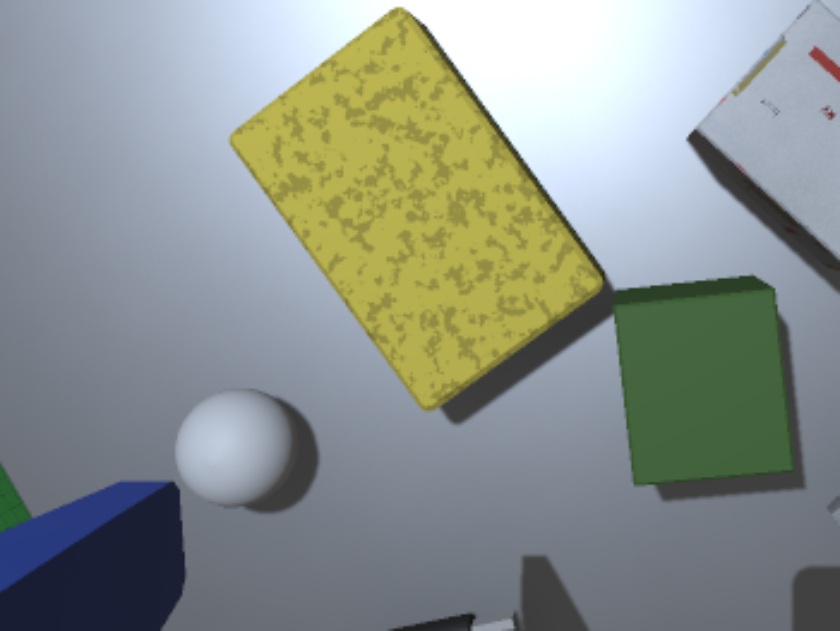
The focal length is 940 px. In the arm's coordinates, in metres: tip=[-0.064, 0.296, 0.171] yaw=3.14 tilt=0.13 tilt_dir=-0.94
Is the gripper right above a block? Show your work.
Block: pixel (704, 380)
Going straight down, the gripper lands at: (602, 331)
Error right in the picture ≈ 0.032 m
Error up in the picture ≈ -0.007 m
Picture right, in the arm's axes = (cos(yaw), sin(yaw)) = (cos(3.14), sin(3.14)) = (-1.000, 0.002)
Picture up, in the arm's axes = (-sin(yaw), cos(yaw)) = (-0.002, -1.000)
Move = error right · picture right + error up · picture up = 0.032 · (-1.000, 0.002) + (-0.007) · (-0.002, -1.000) = (-0.032, 0.007) m
Goal = tip + move = (-0.064, 0.296) + (-0.032, 0.007) = (-0.096, 0.303) m
Length of the move = √((-0.032)² + 0.007²) = 0.033 m
Lined up (within 0.02 m)? 0.033 ≥ 0.02, so no
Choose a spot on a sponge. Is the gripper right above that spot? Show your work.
Sponge: pixel (418, 209)
Going straight down, the gripper lands at: (602, 331)
Error right in the picture ≈ -0.057 m
Error up in the picture ≈ 0.044 m
Picture right, in the arm's axes = (cos(yaw), sin(yaw)) = (cos(3.14), sin(3.14)) = (-1.000, 0.002)
Picture up, in the arm's axes = (-sin(yaw), cos(yaw)) = (-0.002, -1.000)
Move = error right · picture right + error up · picture up = -0.057 · (-1.000, 0.002) + 0.044 · (-0.002, -1.000) = (0.057, -0.044) m
Goal = tip + move = (-0.064, 0.296) + (0.057, -0.044) = (-0.007, 0.252) m
Length of the move = √(0.057² + (-0.044)²) = 0.072 m
Lined up (within 0.02 m)? 0.072 ≥ 0.02, so no
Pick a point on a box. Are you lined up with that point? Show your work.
Box: pixel (834, 142)
Going straight down, the gripper lands at: (602, 331)
Error right in the picture ≈ 0.069 m
Error up in the picture ≈ 0.062 m
Picture right, in the arm's axes = (cos(yaw), sin(yaw)) = (cos(3.14), sin(3.14)) = (-1.000, 0.002)
Picture up, in the arm's axes = (-sin(yaw), cos(yaw)) = (-0.002, -1.000)
Move = error right · picture right + error up · picture up = 0.069 · (-1.000, 0.002) + 0.062 · (-0.002, -1.000) = (-0.069, -0.062) m
Goal = tip + move = (-0.064, 0.296) + (-0.069, -0.062) = (-0.133, 0.234) m
Length of the move = √((-0.069)² + (-0.062)²) = 0.093 m
Lined up (within 0.02 m)? 0.093 ≥ 0.02, so no
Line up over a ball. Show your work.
Ball: pixel (236, 447)
Going straight down, the gripper lands at: (602, 331)
Error right in the picture ≈ -0.117 m
Error up in the picture ≈ -0.032 m
Picture right, in the arm's axes = (cos(yaw), sin(yaw)) = (cos(3.14), sin(3.14)) = (-1.000, 0.002)
Picture up, in the arm's axes = (-sin(yaw), cos(yaw)) = (-0.002, -1.000)
Move = error right · picture right + error up · picture up = -0.117 · (-1.000, 0.002) + (-0.032) · (-0.002, -1.000) = (0.117, 0.032) m
Goal = tip + move = (-0.064, 0.296) + (0.117, 0.032) = (0.053, 0.328) m
Length of the move = √(0.117² + 0.032²) = 0.121 m
Lined up before the move (within 0.02 m)? 0.121 ≥ 0.02, so no
